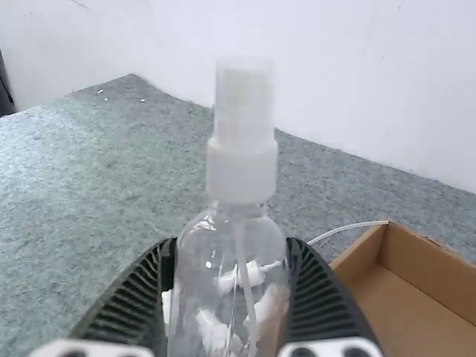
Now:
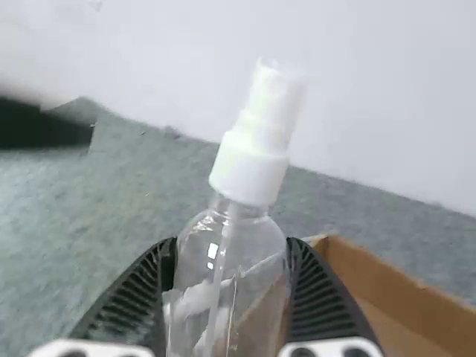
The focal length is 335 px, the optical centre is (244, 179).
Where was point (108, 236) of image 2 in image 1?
[157, 206]
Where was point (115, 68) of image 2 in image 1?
[166, 44]
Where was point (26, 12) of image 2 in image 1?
out of view
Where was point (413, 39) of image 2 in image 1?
out of view
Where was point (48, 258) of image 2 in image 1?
[101, 222]
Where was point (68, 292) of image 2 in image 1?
[119, 255]
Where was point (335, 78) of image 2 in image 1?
[396, 59]
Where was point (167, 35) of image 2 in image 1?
[221, 11]
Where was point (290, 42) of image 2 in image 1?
[350, 20]
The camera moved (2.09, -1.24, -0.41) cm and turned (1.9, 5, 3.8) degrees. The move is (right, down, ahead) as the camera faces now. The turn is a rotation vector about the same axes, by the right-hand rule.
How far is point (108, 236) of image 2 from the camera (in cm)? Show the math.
Same point in image 1: (157, 206)
Lens distortion: small
Without the rotation = (157, 206) rotated by (-1.9, -5, -3.8) degrees = (127, 225)
Parallax in x = 127 - 108 = 19 px
Pixels from centre = 127 - 244 = -117 px
Depth = (focal length * move right - pixels from centre * move ahead) / parallax = (335 * 2.09 - (-117) * (-0.41)) / 19 = (700.15 - 47.97) / 19 = 652.18 / 19 = 34.3 cm
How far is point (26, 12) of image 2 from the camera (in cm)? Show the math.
Same point in image 1: out of view, so can't triangulate
Depth by eye ~ 57.4 cm
